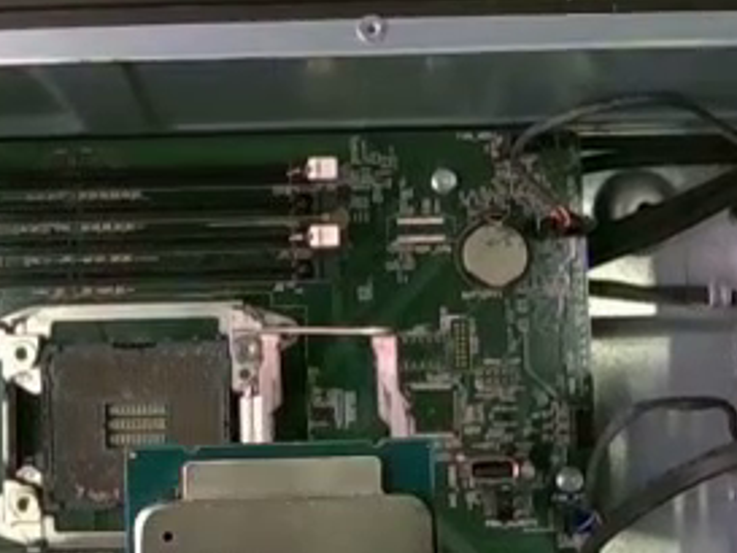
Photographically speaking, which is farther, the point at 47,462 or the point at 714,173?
the point at 714,173

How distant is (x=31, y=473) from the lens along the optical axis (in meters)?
0.327

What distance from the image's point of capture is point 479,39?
0.642ft

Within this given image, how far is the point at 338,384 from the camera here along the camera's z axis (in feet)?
1.117

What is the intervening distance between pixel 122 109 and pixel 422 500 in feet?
0.576

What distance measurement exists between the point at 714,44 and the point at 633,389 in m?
0.183

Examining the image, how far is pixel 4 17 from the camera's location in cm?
18.5

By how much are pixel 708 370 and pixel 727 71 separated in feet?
0.395

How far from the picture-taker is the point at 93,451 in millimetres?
328

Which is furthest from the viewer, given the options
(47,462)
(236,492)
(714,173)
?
(714,173)

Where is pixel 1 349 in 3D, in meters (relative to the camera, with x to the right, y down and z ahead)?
(-0.116, 0.023, 0.327)

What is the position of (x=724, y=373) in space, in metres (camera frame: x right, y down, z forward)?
(0.114, 0.031, 0.368)

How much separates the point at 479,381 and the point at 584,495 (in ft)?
0.157

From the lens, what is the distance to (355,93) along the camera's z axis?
29.0 centimetres

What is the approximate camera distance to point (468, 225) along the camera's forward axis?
13.61 inches

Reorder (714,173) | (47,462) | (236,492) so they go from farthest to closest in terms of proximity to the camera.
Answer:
(714,173) > (47,462) > (236,492)

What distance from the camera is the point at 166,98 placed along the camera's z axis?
28.6 centimetres

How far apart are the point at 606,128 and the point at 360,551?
233 millimetres

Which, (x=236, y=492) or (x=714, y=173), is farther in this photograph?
(x=714, y=173)

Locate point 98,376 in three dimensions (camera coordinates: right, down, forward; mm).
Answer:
(-85, 31, 328)

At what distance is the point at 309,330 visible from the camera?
33.6cm

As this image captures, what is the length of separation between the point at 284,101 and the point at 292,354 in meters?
0.084

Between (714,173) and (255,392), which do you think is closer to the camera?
(255,392)
